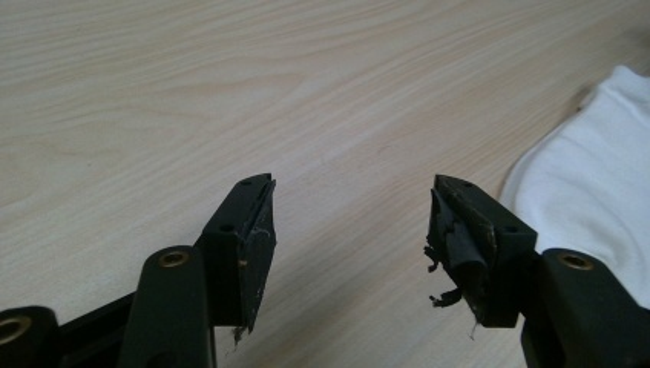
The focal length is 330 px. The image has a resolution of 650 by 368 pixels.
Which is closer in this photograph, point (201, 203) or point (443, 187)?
point (443, 187)

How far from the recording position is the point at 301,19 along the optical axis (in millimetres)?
203

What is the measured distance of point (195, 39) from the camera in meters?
0.179

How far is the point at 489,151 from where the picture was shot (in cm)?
17.3

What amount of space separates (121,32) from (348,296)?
0.173 metres

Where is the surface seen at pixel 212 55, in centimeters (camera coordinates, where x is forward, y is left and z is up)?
(17.4, 5.9, 6.8)

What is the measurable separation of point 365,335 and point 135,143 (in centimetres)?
12.1

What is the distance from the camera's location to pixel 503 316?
0.071m

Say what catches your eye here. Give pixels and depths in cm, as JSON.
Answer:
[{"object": "sock", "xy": [590, 200], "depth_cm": 16.1}]

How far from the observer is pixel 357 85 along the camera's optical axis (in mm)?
182

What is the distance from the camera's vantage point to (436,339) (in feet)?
0.398

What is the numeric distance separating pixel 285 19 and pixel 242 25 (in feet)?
0.088

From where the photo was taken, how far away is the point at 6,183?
0.123m

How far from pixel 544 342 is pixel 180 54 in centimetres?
18.7

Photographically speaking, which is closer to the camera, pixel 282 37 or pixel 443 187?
pixel 443 187

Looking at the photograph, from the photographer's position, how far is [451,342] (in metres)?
0.121

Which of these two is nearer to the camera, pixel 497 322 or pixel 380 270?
pixel 497 322

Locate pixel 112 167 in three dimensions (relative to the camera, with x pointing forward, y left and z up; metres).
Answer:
(0.134, 0.086, 0.007)
